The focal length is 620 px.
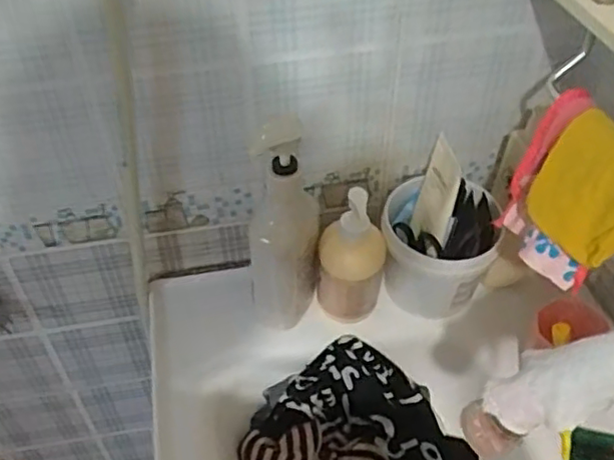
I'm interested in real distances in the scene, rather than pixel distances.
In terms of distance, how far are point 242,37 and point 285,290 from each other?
27.7 cm

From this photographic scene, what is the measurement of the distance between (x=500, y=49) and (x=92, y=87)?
0.40 metres

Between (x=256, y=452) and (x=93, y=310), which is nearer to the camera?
(x=256, y=452)

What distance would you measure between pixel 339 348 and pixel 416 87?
0.30 m

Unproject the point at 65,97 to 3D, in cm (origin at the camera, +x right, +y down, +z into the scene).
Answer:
(-23.4, -12.9, 58.9)

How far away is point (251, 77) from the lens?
1.947 feet

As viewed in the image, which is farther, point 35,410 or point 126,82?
point 35,410

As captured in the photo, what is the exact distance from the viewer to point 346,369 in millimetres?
729

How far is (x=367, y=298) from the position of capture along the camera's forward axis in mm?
688

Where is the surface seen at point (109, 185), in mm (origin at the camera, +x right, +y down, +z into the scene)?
(-216, -49, 671)

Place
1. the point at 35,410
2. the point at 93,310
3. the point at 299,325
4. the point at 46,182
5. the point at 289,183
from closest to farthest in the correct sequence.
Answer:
1. the point at 289,183
2. the point at 46,182
3. the point at 299,325
4. the point at 93,310
5. the point at 35,410

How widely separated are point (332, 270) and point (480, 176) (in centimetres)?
22.2

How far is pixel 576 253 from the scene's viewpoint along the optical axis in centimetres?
46.3

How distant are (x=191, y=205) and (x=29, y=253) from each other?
0.20 meters

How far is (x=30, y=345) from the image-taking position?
83.8 cm

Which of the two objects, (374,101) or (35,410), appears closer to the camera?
(374,101)

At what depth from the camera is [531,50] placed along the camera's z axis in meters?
0.62

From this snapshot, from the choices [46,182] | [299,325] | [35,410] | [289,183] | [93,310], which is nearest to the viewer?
[289,183]

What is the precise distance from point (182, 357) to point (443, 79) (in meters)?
0.42

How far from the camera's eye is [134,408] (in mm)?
980

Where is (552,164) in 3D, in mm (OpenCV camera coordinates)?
(188, -51, 490)

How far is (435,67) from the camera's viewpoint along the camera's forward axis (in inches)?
24.52

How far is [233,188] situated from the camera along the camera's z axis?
70.5 centimetres
